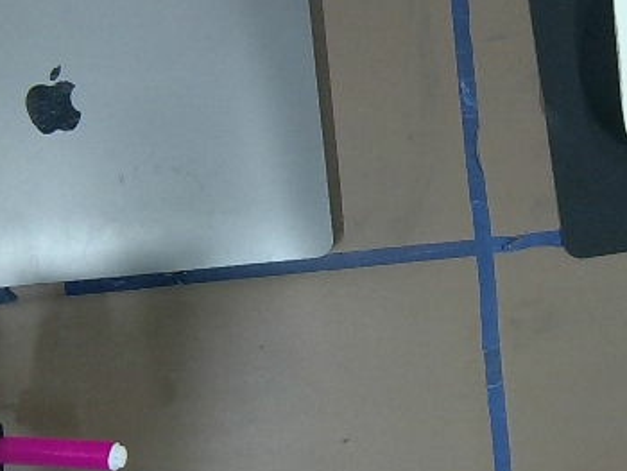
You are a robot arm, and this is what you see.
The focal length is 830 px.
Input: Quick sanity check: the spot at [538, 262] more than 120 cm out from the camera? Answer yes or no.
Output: No.
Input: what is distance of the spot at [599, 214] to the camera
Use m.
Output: 0.476 m.
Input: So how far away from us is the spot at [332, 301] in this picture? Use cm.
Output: 49.8 cm.
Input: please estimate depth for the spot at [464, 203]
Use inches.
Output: 19.1 in.
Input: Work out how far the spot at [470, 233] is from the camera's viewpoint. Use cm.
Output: 48.6 cm.
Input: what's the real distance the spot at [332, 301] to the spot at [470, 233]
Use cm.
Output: 9.1 cm.
